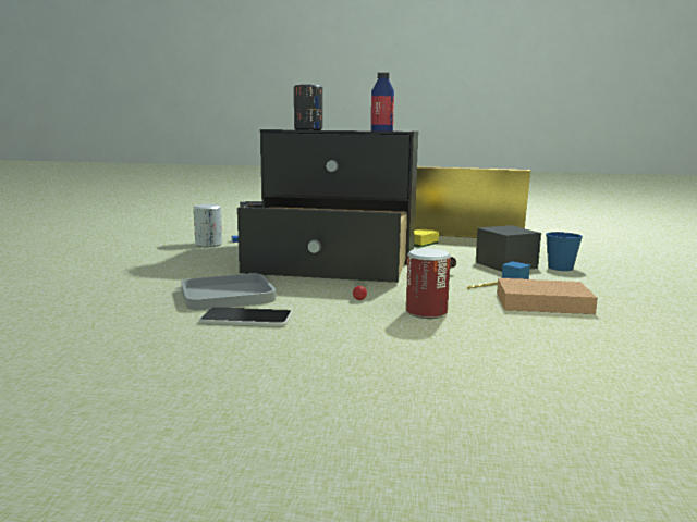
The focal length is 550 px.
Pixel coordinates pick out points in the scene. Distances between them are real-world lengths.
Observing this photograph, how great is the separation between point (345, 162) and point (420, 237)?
0.355 meters

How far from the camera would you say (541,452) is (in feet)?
1.830

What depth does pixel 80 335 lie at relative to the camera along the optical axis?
85.7cm

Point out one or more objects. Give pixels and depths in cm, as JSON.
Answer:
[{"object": "sponge", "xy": [426, 237], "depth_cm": 154.4}, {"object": "box", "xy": [508, 246], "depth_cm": 125.9}, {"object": "can", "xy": [207, 225], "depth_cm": 148.9}]

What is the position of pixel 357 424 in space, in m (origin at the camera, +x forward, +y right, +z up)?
(0.607, 0.010, -0.180)

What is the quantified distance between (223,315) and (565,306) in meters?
0.601

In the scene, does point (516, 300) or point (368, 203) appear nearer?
point (516, 300)

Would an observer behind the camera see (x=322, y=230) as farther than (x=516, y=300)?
Yes

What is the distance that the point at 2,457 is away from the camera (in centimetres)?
53.9

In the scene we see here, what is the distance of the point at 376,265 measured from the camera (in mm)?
1152

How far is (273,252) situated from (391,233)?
0.257 meters

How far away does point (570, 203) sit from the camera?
2.522 meters

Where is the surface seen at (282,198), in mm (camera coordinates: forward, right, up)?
(1514, -180, 171)

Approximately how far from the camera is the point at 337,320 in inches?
37.01

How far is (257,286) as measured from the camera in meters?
1.125

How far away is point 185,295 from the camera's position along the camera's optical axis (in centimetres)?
100.3

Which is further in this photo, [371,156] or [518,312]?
[371,156]

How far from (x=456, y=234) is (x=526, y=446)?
1.166 metres
